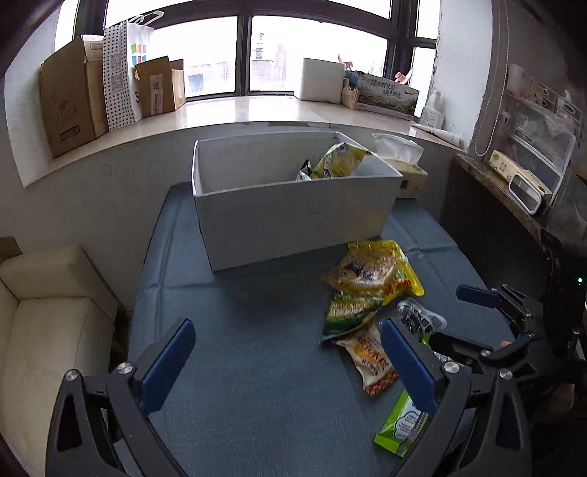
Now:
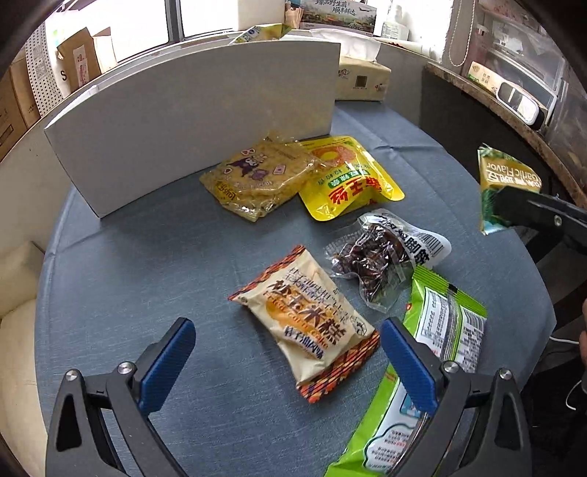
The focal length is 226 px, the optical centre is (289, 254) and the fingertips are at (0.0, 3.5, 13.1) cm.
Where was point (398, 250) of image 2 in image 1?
[417, 324]
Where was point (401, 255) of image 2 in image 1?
[418, 327]
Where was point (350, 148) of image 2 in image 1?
[396, 254]
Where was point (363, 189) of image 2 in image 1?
[402, 287]
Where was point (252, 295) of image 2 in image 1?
[347, 342]
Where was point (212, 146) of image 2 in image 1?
[312, 238]
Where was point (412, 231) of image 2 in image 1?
[425, 313]
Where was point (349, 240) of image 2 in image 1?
[391, 317]
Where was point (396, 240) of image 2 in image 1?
[416, 319]
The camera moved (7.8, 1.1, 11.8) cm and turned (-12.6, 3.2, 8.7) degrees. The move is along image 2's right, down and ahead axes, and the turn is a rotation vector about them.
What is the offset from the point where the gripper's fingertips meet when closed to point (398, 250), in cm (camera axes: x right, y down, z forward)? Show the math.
In image 1: (417, 324)
Lens distortion: too large to triangulate
Depth by eye ≈ 13.9 cm
Right of the camera ≈ 7.3 cm
Down from the camera ≈ -0.3 cm
From the fingertips = (right, down, depth) - fingertips = (7.3, -0.3, 13.9) - (0.0, 3.5, 13.1) = (7.3, -3.8, 0.8) cm
Between the fingers? no
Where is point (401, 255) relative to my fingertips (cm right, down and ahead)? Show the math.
In image 1: (418, 327)
Lens distortion: too large to triangulate
Depth by eye ≈ 13.9 cm
Right of the camera ≈ 7.5 cm
Down from the camera ≈ 0.1 cm
From the fingertips = (right, down, depth) - fingertips = (7.5, 0.1, 13.9) - (0.0, 3.5, 13.1) = (7.5, -3.4, 0.8) cm
Between the fingers? no
